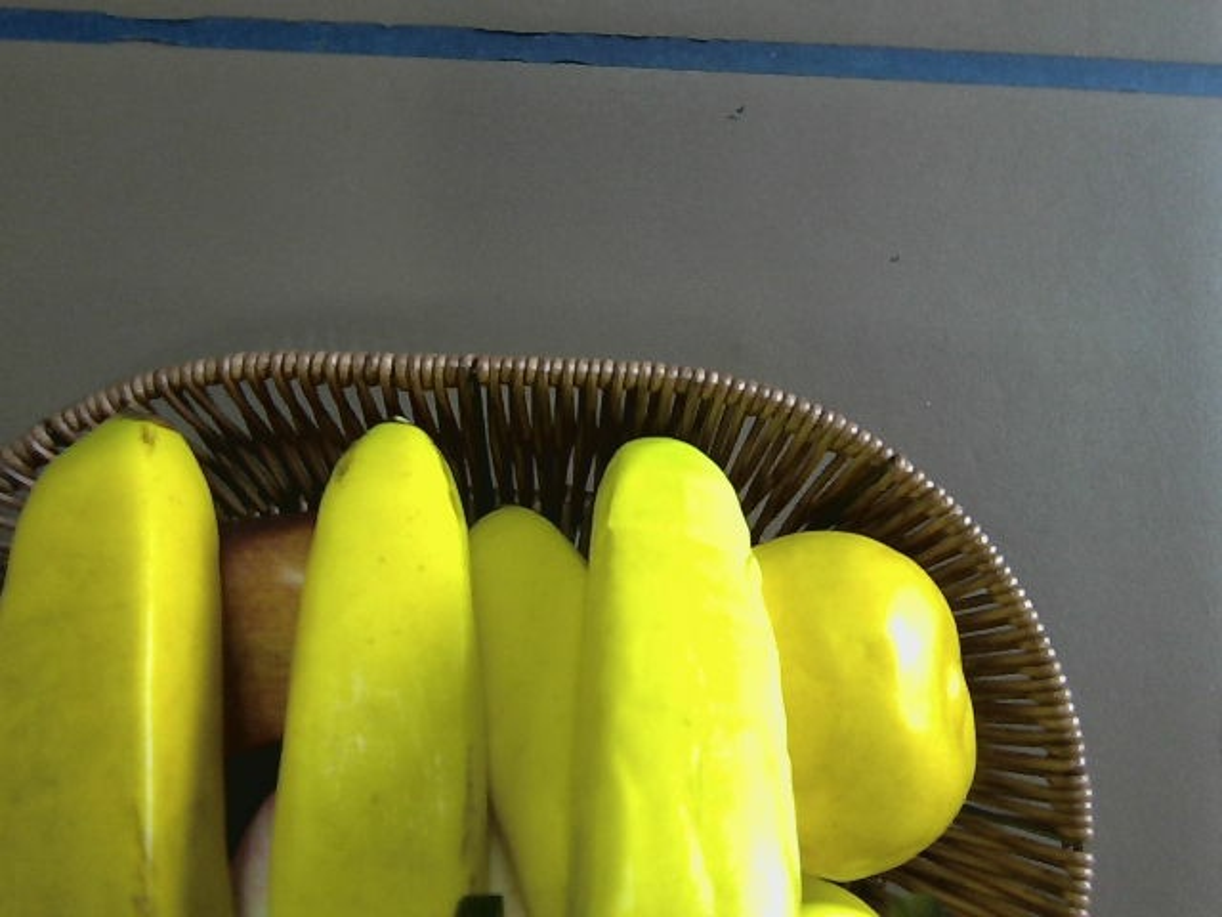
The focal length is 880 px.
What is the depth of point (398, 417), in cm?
21.9
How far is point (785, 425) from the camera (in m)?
0.222
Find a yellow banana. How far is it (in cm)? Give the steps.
Position in the image: (379, 830)
Edge pixels: (291, 669), (478, 669)
Apparent size = 478 − 291 = 187 px
Real size ≈ 3.6 cm
Distance = focal length × real size ÷ apparent size = 880 × 3.6 ÷ 187 = 16.9 cm
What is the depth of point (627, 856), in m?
0.127
